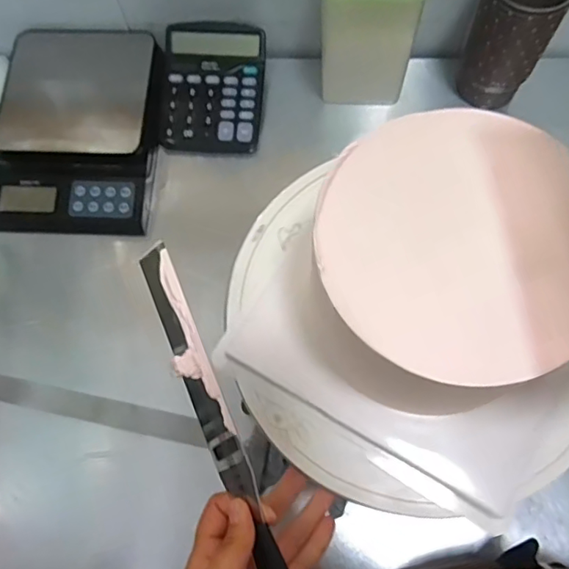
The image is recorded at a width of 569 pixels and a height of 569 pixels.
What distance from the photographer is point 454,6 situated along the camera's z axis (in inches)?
25.05

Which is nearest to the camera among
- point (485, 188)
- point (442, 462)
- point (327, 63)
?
point (485, 188)

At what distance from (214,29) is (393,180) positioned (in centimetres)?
44.6

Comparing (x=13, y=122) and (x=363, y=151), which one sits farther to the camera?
(x=13, y=122)

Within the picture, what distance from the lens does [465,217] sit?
302 millimetres

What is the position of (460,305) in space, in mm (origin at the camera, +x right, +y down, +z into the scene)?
(93, 12, 286)

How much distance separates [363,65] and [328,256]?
38.2 cm

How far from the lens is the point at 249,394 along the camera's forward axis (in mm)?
393

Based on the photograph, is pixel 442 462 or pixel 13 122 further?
pixel 13 122

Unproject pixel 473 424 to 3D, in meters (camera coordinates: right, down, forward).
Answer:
(0.132, 0.098, 0.373)

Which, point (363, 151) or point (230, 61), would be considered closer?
point (363, 151)

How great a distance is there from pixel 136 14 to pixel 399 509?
0.600 m

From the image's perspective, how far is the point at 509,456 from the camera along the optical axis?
364 mm

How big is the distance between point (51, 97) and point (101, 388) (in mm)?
463

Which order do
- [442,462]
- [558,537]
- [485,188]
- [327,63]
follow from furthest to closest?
1. [327,63]
2. [558,537]
3. [442,462]
4. [485,188]

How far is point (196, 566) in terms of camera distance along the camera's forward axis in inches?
12.76

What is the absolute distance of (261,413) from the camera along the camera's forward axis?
1.272ft

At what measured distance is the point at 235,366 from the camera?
39.9cm

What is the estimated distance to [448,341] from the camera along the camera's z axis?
28.0 cm

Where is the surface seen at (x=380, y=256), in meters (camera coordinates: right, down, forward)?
(0.053, -0.015, 0.300)

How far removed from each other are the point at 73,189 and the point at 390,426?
0.431m

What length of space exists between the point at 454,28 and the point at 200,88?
0.304 meters

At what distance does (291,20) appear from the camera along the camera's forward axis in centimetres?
64.0
